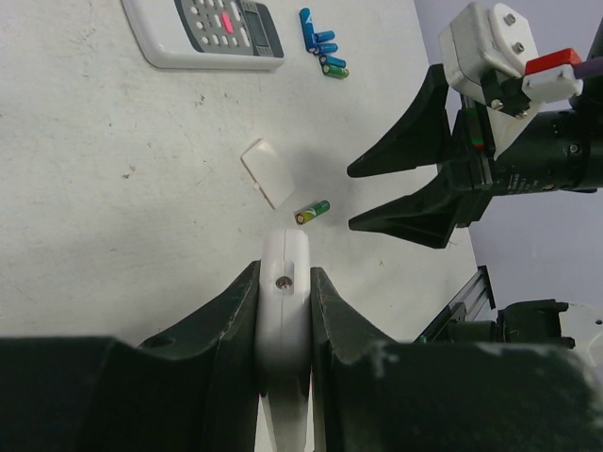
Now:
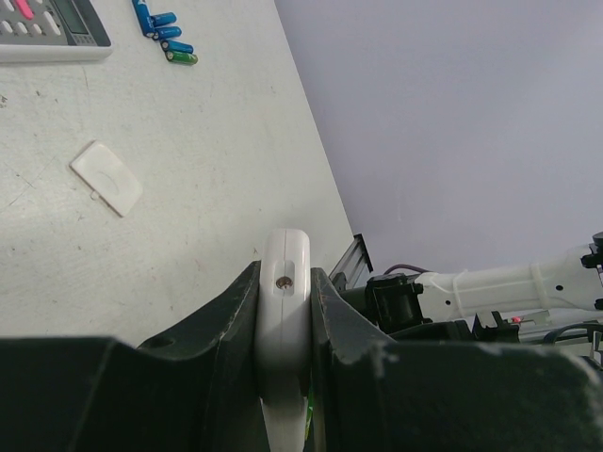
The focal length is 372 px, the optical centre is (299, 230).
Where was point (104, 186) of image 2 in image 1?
[264, 179]
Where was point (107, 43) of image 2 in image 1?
[281, 55]
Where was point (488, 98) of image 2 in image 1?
out of view
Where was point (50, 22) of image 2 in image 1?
[243, 36]
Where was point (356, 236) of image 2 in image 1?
[480, 268]
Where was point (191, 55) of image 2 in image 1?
[344, 69]
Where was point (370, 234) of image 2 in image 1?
[496, 269]
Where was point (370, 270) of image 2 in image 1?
[492, 306]
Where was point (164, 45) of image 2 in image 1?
[322, 60]
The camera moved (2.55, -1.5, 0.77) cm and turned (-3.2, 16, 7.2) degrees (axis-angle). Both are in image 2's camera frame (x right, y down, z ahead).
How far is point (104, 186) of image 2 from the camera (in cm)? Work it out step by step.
In image 1: (264, 179)
Lens distortion: small
Corrected for the turn = (264, 179) rotated by (3.2, -16, -7.2) degrees = (145, 165)
Parallax in x = 145 - 104 = 41 px
Pixels from centre = 145 - 299 = -154 px
Depth = (focal length * move right - pixels from centre * move ahead) / parallax = (372 * 2.55 - (-154) * 0.77) / 41 = (948.6 - (-118.58)) / 41 = 1067.18 / 41 = 26.0 cm
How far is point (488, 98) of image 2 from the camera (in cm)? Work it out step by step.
In image 1: out of view, so can't triangulate
Depth ≈ 69.1 cm
